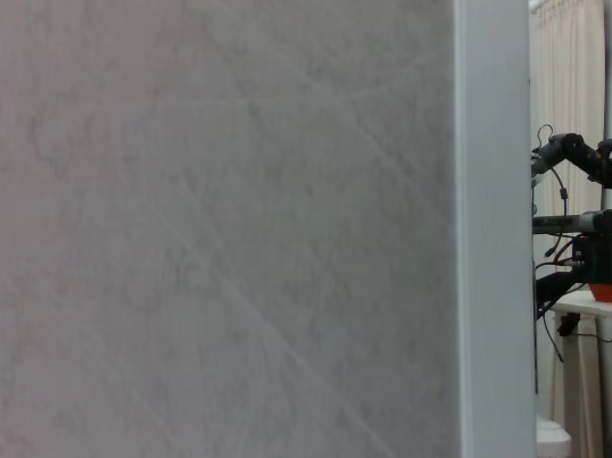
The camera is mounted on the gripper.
the spot at (265, 436) camera depth: 505 millimeters.
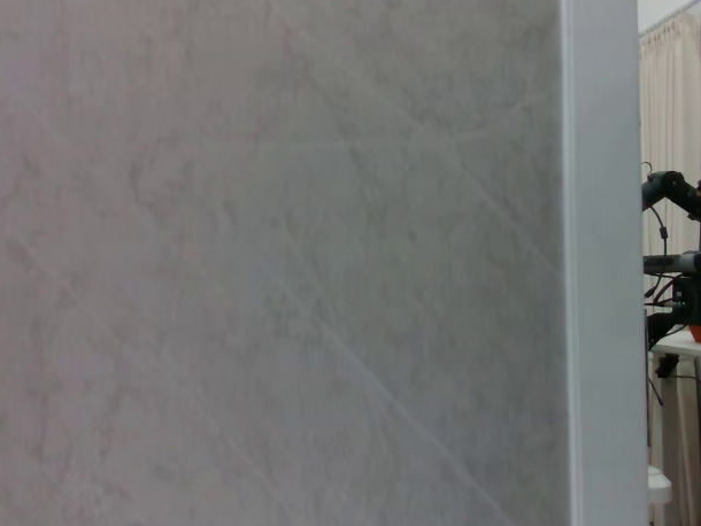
the spot at (430, 221) camera depth: 508 millimeters.
